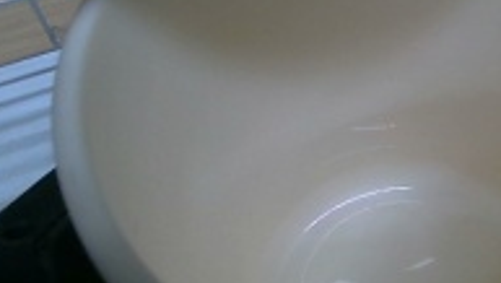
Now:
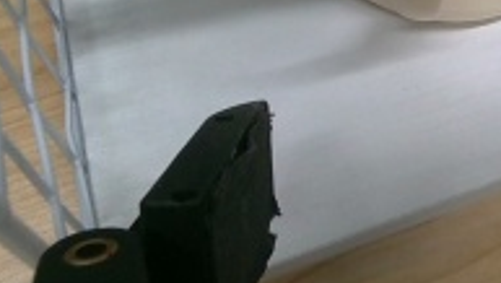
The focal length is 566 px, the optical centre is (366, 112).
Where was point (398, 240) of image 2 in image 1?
out of view
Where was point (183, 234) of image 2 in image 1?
on the gripper
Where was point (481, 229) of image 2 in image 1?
out of view
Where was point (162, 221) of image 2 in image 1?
on the gripper
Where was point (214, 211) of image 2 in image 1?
on the gripper
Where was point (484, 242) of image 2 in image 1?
out of view
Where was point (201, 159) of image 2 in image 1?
on the gripper
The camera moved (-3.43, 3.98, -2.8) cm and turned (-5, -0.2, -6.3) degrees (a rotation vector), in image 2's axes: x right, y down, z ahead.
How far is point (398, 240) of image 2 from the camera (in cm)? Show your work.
Same point in image 1: out of view, so can't triangulate
Depth by eye ~ 15.4 cm
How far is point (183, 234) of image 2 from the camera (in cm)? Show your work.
Same point in image 1: it moves with the camera, so can't triangulate
Depth by eye ~ 6.8 cm
